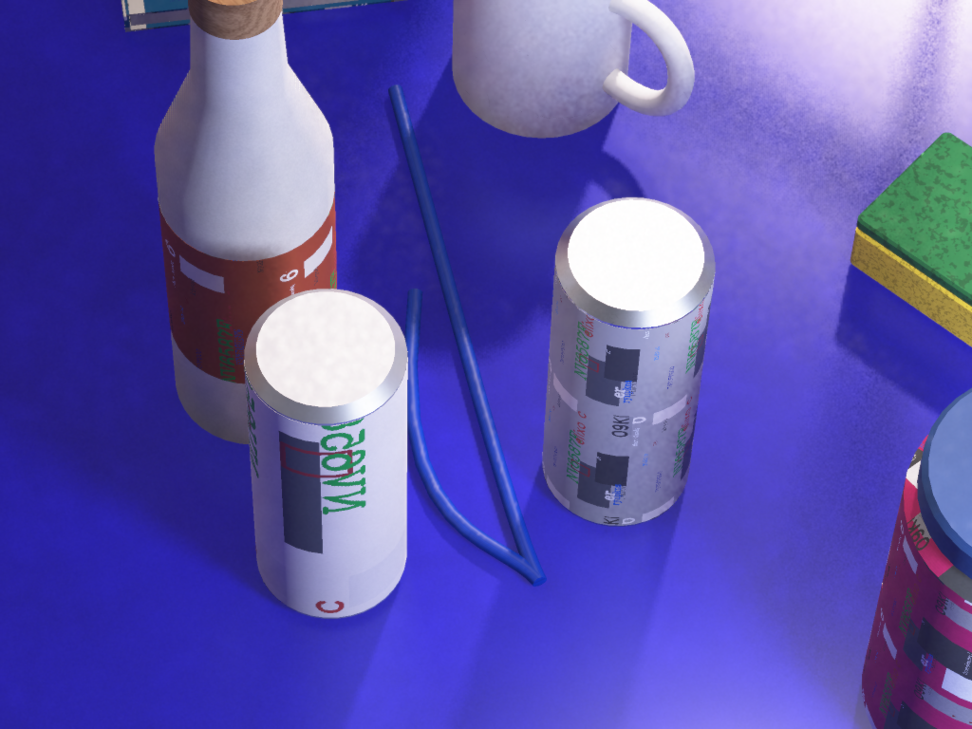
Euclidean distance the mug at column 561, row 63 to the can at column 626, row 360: 19.0 centimeters
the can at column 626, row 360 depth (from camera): 117.9 centimeters
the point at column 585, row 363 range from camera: 118.9 centimeters
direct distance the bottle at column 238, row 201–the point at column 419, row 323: 16.0 centimeters
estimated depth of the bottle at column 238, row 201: 116.9 centimeters
